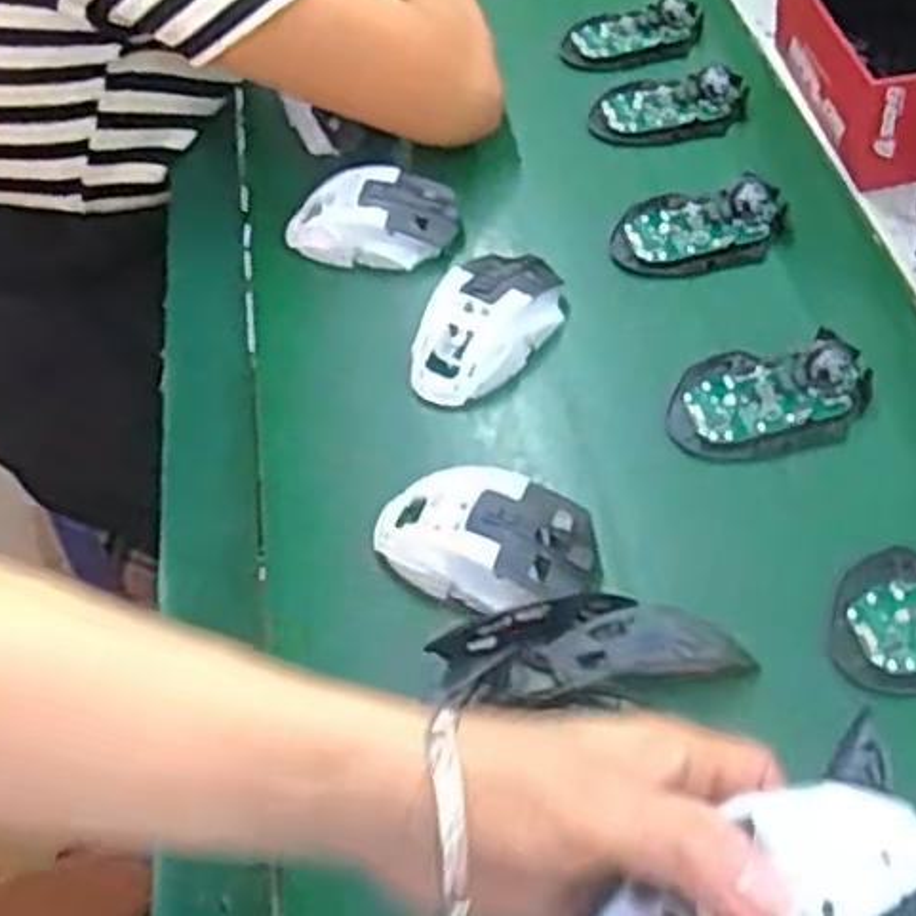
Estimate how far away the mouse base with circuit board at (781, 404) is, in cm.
64.7
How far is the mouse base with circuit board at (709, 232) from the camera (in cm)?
75.5
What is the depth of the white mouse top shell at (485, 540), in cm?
59.1
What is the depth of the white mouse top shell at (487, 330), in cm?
69.9
